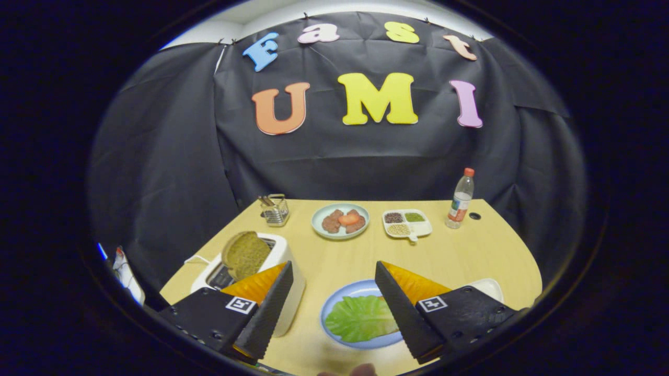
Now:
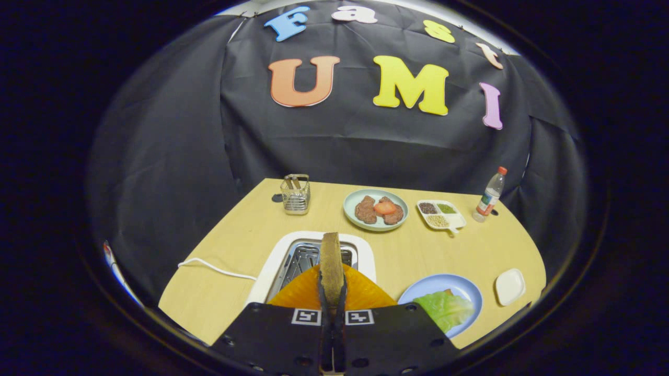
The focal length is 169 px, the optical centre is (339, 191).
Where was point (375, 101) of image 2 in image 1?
[344, 121]
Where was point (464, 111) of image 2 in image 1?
[436, 115]
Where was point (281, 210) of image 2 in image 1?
[265, 223]
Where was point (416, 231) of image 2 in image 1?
[374, 239]
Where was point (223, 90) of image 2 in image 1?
[218, 122]
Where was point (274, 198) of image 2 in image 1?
[263, 214]
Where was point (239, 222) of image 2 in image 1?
[233, 232]
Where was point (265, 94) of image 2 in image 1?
[253, 124]
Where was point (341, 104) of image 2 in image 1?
[316, 127]
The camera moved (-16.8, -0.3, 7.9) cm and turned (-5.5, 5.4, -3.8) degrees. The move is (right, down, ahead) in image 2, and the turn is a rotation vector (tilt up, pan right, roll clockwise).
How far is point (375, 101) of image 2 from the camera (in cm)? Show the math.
In image 1: (344, 121)
Lens distortion: too large to triangulate
Estimated depth ≈ 60.7 cm
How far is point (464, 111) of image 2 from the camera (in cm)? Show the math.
In image 1: (436, 115)
Lens distortion: too large to triangulate
Estimated depth ≈ 54.7 cm
